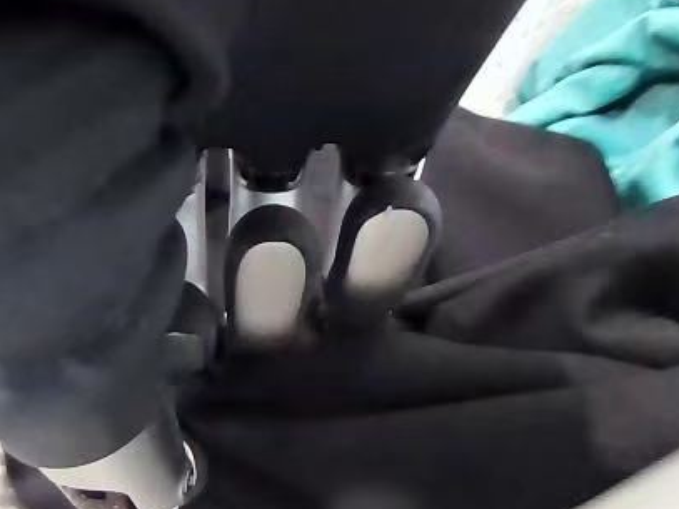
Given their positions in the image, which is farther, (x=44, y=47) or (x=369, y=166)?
(x=369, y=166)

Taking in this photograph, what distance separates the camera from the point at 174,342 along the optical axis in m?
0.09

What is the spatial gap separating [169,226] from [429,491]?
9.3 centimetres

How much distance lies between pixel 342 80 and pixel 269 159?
1.9cm

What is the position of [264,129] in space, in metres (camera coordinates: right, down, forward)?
(-0.012, -0.020, 0.084)

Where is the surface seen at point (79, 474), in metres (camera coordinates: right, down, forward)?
(-0.040, 0.034, 0.070)

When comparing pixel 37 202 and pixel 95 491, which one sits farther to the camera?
pixel 95 491

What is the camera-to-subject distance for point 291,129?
0.281 ft

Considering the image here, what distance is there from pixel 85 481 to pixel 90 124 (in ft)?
0.19

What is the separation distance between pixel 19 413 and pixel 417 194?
7.8 cm

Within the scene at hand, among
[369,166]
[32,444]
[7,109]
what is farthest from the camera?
[369,166]

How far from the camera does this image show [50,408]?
0.06m

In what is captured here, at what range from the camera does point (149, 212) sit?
6.2 cm

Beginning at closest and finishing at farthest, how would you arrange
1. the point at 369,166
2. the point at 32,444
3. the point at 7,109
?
the point at 7,109 → the point at 32,444 → the point at 369,166

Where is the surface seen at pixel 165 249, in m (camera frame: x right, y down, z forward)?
(-0.026, -0.001, 0.073)

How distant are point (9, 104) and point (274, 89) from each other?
0.04 m

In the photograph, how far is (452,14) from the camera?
73 millimetres

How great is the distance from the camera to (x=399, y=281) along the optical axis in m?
0.11

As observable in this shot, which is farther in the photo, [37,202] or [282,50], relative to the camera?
[282,50]

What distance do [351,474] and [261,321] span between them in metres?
0.05

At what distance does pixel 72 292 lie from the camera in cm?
5.6

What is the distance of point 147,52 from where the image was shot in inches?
1.94

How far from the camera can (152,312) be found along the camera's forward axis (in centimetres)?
7.1
